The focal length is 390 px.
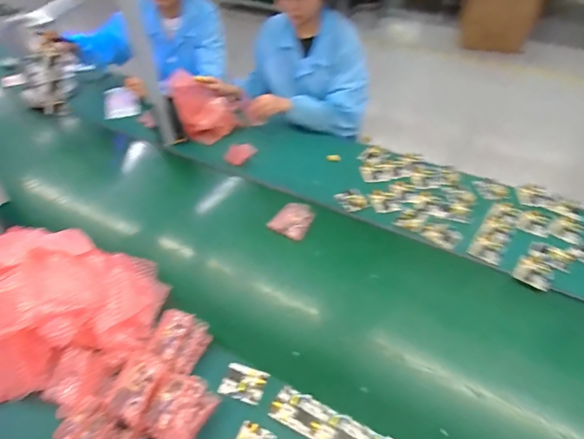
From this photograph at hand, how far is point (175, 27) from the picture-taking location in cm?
158.8

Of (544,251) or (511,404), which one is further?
(544,251)

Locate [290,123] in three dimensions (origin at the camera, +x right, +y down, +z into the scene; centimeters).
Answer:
(-0.4, -34.4, 141.6)

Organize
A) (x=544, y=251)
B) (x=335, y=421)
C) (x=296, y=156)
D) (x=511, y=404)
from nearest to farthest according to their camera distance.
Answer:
(x=335, y=421), (x=511, y=404), (x=544, y=251), (x=296, y=156)

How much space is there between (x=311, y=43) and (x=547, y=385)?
47.99 inches

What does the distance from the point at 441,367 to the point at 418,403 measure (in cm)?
10.4

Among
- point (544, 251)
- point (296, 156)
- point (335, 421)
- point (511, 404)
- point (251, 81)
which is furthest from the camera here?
point (251, 81)

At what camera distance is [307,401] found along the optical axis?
747 mm

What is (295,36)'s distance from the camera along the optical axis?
4.598 ft

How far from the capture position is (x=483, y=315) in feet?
3.06

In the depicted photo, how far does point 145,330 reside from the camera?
831 mm

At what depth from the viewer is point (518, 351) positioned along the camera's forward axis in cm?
90.0

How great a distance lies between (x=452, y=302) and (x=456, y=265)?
9.5 centimetres

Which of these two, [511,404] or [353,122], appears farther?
[353,122]

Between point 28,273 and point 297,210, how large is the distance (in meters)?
0.64

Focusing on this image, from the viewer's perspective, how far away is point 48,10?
133.5cm

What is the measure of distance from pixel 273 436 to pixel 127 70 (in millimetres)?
1635

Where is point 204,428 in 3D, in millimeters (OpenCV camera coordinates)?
(-168, 401, 755)

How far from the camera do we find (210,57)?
157.0cm

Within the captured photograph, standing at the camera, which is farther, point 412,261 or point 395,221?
point 395,221

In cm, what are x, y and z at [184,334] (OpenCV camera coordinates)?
(-21.5, 23.0, 79.0)

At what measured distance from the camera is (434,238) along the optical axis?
3.431ft

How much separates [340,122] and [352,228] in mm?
565
